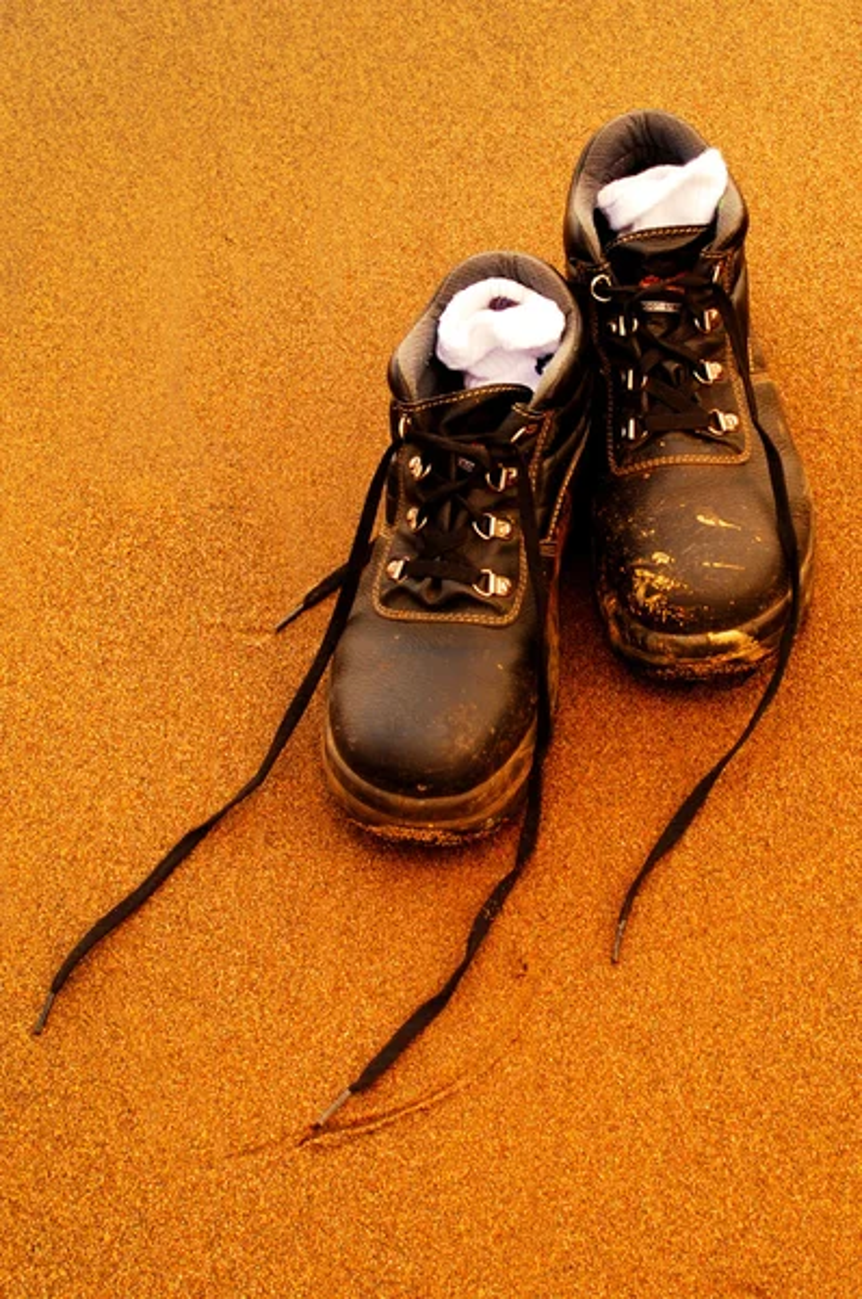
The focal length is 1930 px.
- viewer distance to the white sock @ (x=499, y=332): 101.4 cm
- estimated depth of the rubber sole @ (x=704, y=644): 100.1 cm
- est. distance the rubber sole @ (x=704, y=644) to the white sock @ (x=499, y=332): 19.6 cm
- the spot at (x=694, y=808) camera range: 98.7 cm
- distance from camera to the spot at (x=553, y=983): 95.0 cm
